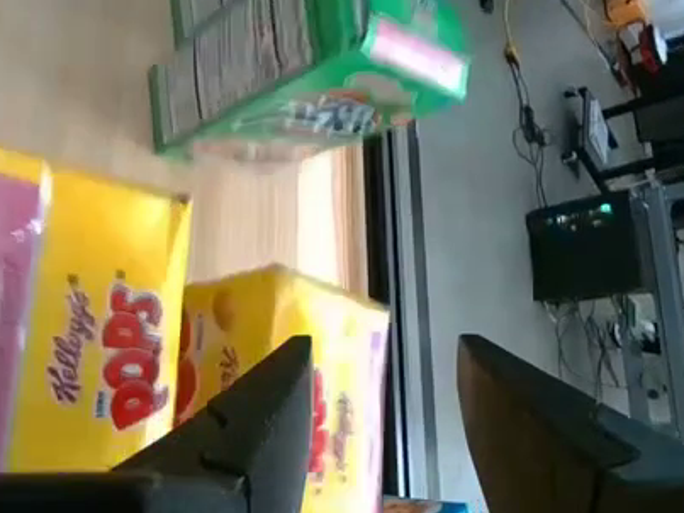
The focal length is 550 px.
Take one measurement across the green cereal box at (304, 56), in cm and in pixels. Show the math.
Real size ≈ 13.4 cm
Opposite edges: (151, 102), (452, 12)
Apparent size = √((452 - 151)² + (102 - 12)²) = 314 px
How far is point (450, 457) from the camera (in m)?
1.976
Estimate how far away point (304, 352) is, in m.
0.096
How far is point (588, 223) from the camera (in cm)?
265.7
